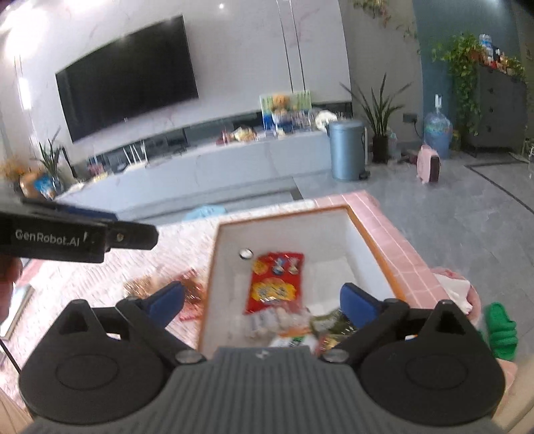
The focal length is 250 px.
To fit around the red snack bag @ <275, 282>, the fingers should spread 8.0 cm.
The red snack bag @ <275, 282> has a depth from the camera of 39.4 cm.
